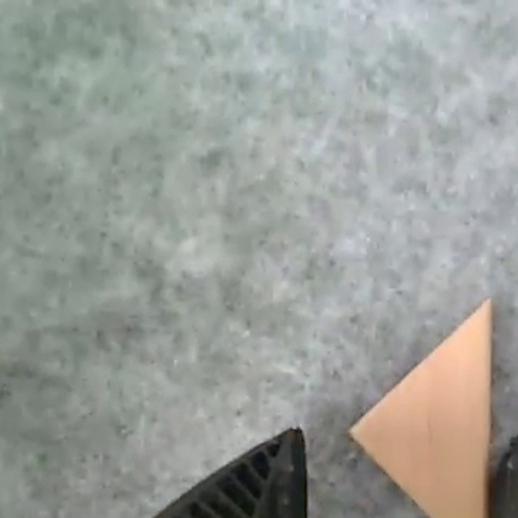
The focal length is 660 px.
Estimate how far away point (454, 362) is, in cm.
12.2
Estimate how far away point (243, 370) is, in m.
0.129
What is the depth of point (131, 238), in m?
0.131
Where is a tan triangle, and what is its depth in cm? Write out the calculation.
Pixel: (424, 434)
Opposite edges: (351, 434), (489, 436)
Apparent size = √((489 − 351)² + (436 − 434)²) = 138 px
Real size ≈ 2.6 cm
Distance from the camera = focal length × real size ÷ apparent size = 660 × 2.6 ÷ 138 = 12.4 cm
